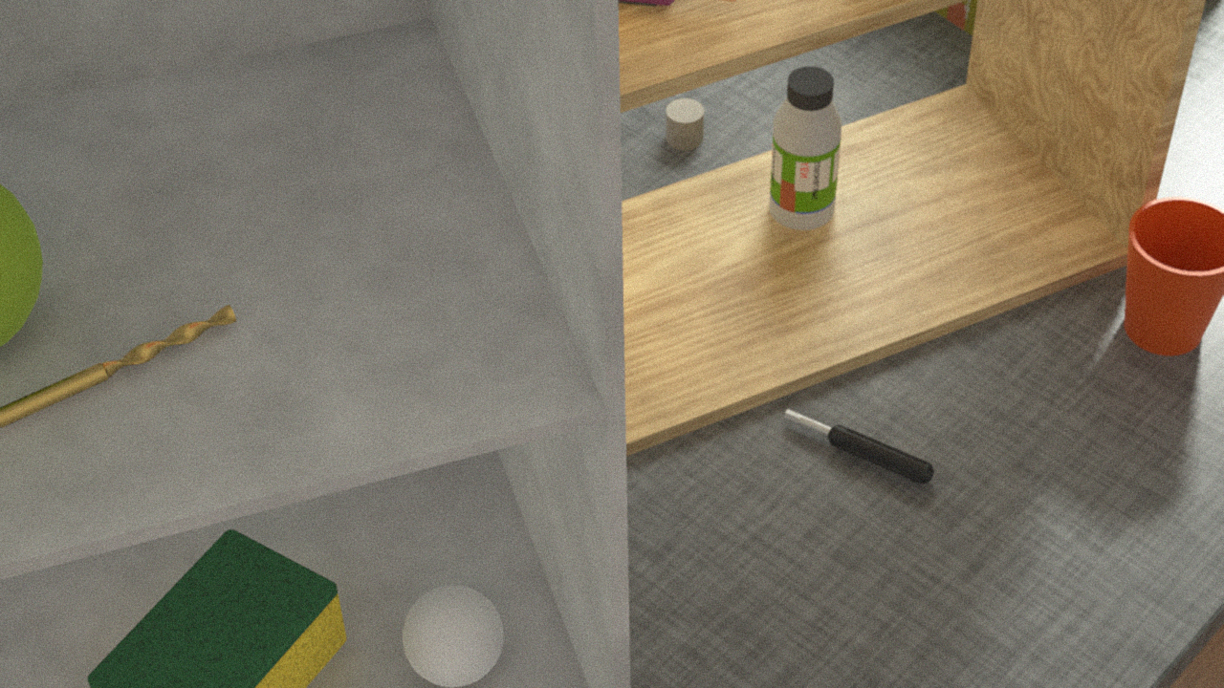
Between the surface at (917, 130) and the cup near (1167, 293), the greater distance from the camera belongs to the surface at (917, 130).
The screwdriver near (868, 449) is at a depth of 122 cm.
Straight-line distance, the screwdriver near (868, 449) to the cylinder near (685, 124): 31 cm.
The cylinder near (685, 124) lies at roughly 141 cm from the camera.
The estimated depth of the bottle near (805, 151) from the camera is 130 cm.
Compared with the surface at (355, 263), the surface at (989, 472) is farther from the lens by 50 cm.
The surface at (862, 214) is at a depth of 136 cm.
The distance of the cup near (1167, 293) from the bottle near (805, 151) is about 25 cm.
